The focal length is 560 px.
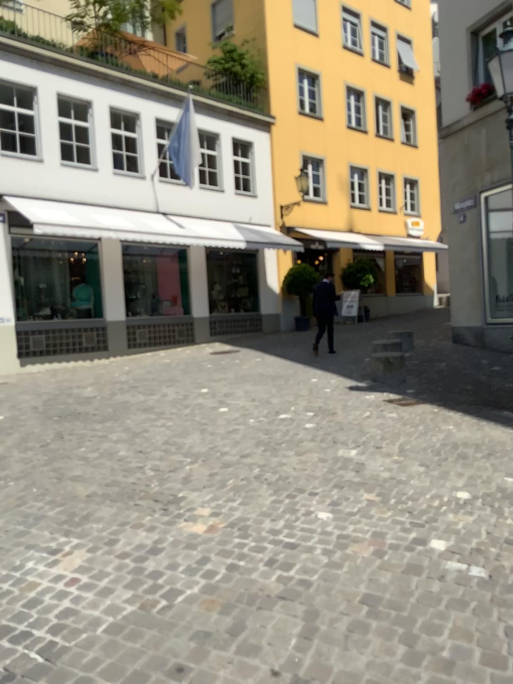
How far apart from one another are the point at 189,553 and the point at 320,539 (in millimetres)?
742

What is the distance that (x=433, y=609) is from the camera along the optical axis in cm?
250

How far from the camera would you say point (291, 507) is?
365 centimetres

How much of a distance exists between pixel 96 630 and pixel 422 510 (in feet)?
6.67

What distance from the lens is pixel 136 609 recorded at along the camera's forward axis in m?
2.61

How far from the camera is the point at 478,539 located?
3.10 meters

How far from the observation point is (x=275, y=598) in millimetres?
2631

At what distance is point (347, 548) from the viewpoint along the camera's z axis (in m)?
3.08

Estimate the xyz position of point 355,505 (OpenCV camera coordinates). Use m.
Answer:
(0.63, 1.07, 3.63)

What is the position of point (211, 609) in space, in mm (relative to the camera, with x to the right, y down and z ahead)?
(-213, 1236, 2574)

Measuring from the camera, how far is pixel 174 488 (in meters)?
4.13

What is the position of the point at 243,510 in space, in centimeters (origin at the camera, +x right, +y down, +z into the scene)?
(-9, 112, 367)

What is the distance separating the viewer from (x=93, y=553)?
10.4 feet

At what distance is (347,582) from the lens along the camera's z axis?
8.98ft
